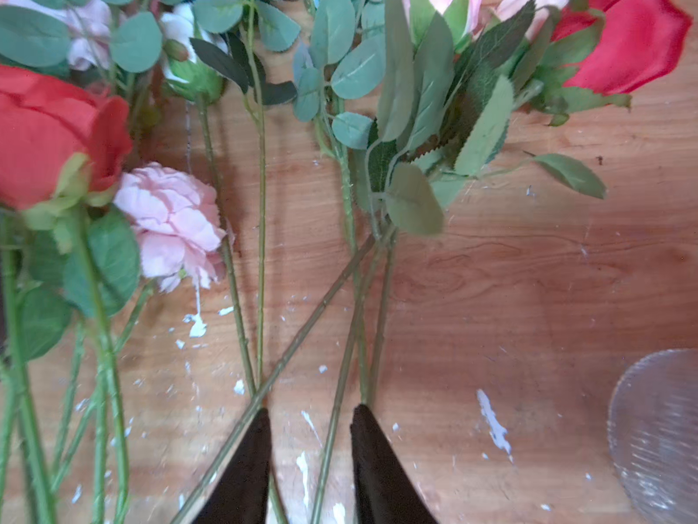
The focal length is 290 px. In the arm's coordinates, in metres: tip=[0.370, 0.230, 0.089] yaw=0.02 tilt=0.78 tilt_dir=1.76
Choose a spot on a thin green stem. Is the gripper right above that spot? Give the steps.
Thin green stem: at (8, 255)
Going straight down, the gripper lands at: (333, 390)
Offset right in the picture: about -0.158 m
Offset up in the picture: about 0.064 m
Picture right, in the arm's axes = (cos(yaw), sin(yaw)) = (cos(0.02), sin(0.02)) = (1.000, 0.020)
Picture up, in the arm's axes = (-sin(yaw), cos(yaw)) = (-0.020, 1.000)
Move = offset right * picture right + offset up * picture up = -0.158 * (1.000, 0.020) + 0.064 * (-0.020, 1.000) = (-0.159, 0.061) m
New position = tip + move = (0.370, 0.230) + (-0.159, 0.061) = (0.211, 0.291) m
Length of the move = sqrt((-0.159)^2 + 0.061^2) = 0.170 m
Lined up (within 0.02 m)? 0.170 >= 0.02, so no
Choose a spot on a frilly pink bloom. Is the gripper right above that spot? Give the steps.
Frilly pink bloom: at (168, 202)
Going straight down, the gripper lands at: (333, 390)
Offset right in the picture: about -0.079 m
Offset up in the picture: about 0.090 m
Picture right, in the arm's axes = (cos(yaw), sin(yaw)) = (cos(0.02), sin(0.02)) = (1.000, 0.020)
Picture up, in the arm's axes = (-sin(yaw), cos(yaw)) = (-0.020, 1.000)
Move = offset right * picture right + offset up * picture up = -0.079 * (1.000, 0.020) + 0.090 * (-0.020, 1.000) = (-0.081, 0.088) m
New position = tip + move = (0.370, 0.230) + (-0.081, 0.088) = (0.289, 0.318) m
Length of the move = sqrt((-0.081)^2 + 0.088^2) = 0.120 m
Lined up (within 0.02 m)? 0.120 >= 0.02, so no
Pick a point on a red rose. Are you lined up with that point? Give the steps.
Red rose: at (8, 118)
Going straight down, the gripper lands at: (333, 390)
Offset right in the picture: about -0.120 m
Offset up in the picture: about 0.104 m
Picture right, in the arm's axes = (cos(yaw), sin(yaw)) = (cos(0.02), sin(0.02)) = (1.000, 0.020)
Picture up, in the arm's axes = (-sin(yaw), cos(yaw)) = (-0.020, 1.000)
Move = offset right * picture right + offset up * picture up = -0.120 * (1.000, 0.020) + 0.104 * (-0.020, 1.000) = (-0.122, 0.102) m
New position = tip + move = (0.370, 0.230) + (-0.122, 0.102) = (0.248, 0.332) m
Length of the move = sqrt((-0.122)^2 + 0.102^2) = 0.159 m
Lined up (within 0.02 m)? 0.159 >= 0.02, so no
